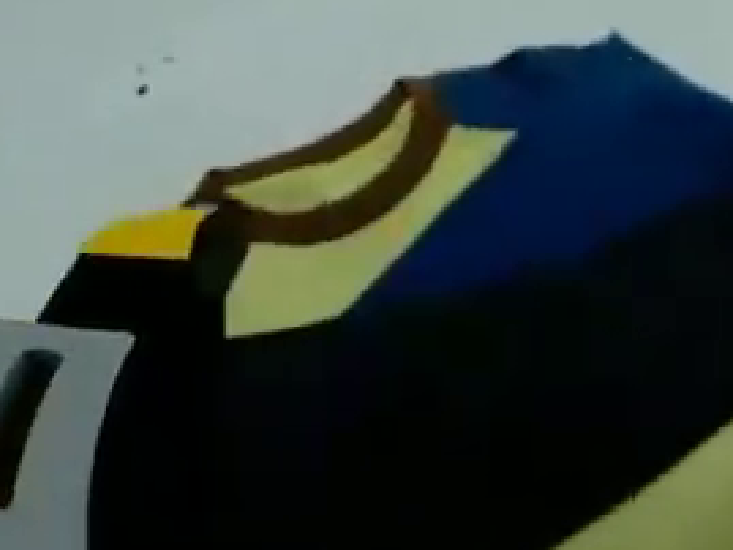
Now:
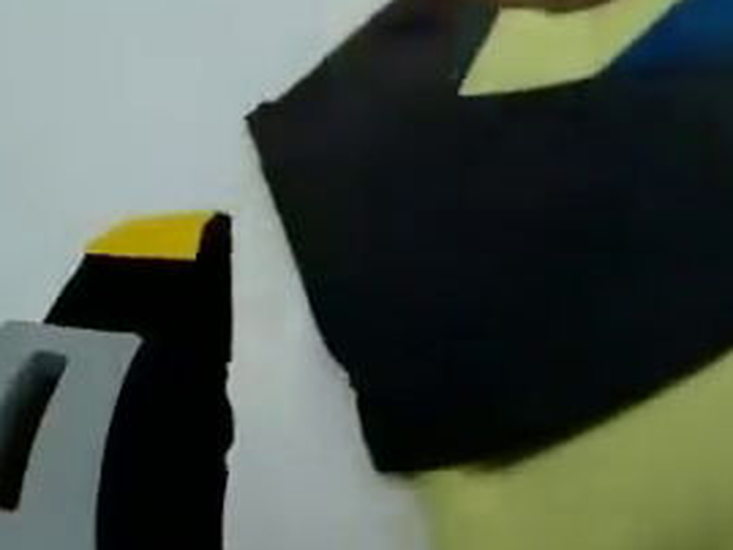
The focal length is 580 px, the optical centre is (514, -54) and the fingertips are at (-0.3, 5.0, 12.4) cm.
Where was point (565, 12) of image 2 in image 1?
[317, 242]
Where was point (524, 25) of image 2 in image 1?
[274, 261]
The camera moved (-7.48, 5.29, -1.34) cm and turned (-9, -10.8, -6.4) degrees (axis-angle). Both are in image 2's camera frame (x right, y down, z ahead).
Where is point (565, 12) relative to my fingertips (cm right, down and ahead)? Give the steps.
Same point in image 1: (317, 242)
Lens distortion: too large to triangulate
Depth by eye ≈ 25.7 cm
Right of the camera = (x - centre x) × depth / focal length = (565 - 514) × 25.7 / 580 = 2.3 cm
Down from the camera = (y - centre y) × depth / focal length = (12 - (-54)) × 25.7 / 580 = 2.9 cm
Offset = (right, down, depth) - fingertips = (2.3, 2.9, 25.7) - (-0.3, 5.0, 12.4) = (2.6, -2.1, 13.3) cm
If I closed now, would that point be between the fingertips? no
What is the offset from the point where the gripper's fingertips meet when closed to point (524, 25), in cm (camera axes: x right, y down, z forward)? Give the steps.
Same point in image 1: (274, 261)
Lens distortion: too large to triangulate
Depth by eye ≈ 25.0 cm
Right of the camera = (x - centre x) × depth / focal length = (524 - 514) × 25.0 / 580 = 0.4 cm
Down from the camera = (y - centre y) × depth / focal length = (25 - (-54)) × 25.0 / 580 = 3.4 cm
Offset = (right, down, depth) - fingertips = (0.4, 3.4, 25.0) - (-0.3, 5.0, 12.4) = (0.7, -1.6, 12.6) cm
If I closed now, would that point be between the fingertips? no
